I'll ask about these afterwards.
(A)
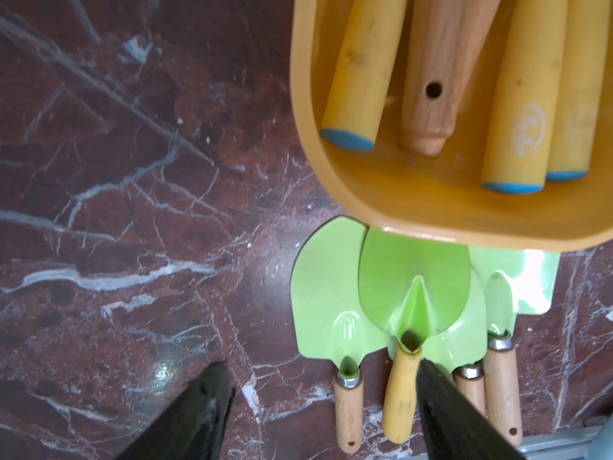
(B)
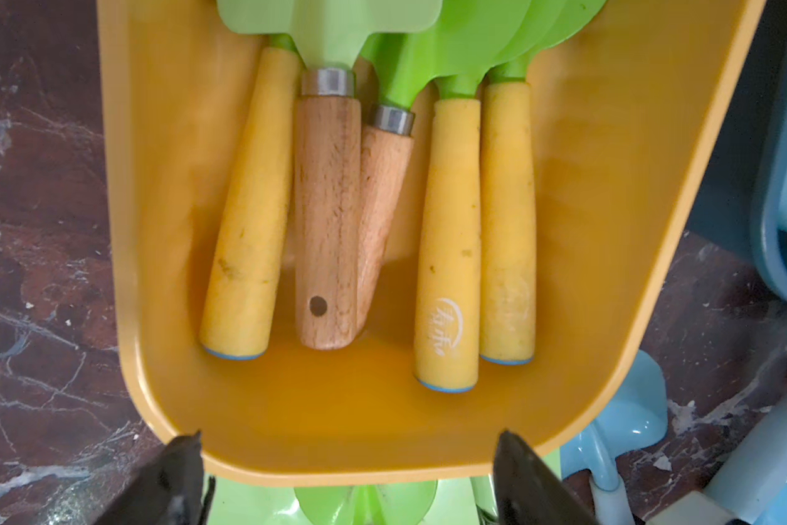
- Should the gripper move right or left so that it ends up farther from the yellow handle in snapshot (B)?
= right
